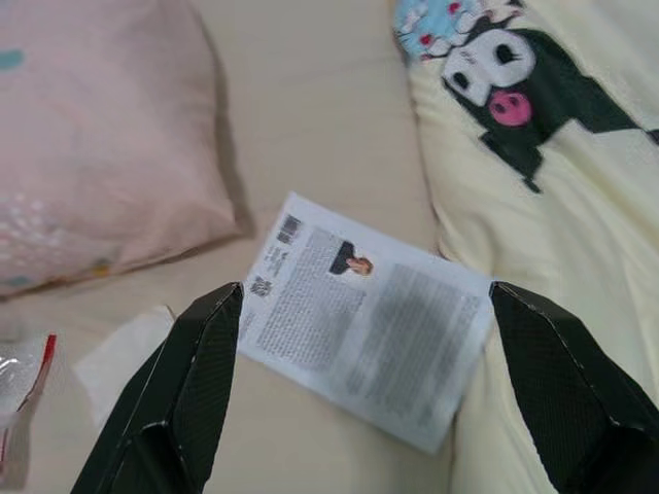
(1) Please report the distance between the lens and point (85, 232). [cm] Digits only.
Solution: 34.8
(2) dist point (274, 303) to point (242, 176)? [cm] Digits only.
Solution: 13.2
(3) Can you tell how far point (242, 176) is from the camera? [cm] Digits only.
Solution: 40.9
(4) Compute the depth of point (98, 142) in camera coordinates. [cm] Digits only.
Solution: 33.0
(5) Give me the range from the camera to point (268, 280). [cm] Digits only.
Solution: 36.1
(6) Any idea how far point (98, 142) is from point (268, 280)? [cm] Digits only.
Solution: 17.2
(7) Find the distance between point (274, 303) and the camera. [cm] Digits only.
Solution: 35.5
